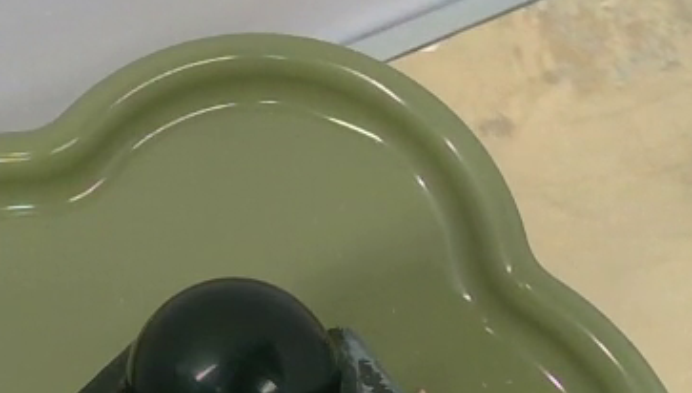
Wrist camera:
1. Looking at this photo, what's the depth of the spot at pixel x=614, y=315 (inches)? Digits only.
18.6
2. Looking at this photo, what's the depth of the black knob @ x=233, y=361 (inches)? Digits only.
4.4
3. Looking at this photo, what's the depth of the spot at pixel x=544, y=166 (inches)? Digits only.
20.1
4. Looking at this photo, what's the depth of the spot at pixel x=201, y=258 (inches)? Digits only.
7.7
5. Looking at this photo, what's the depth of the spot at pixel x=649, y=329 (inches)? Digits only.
18.6
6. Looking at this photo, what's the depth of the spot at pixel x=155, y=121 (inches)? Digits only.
7.9
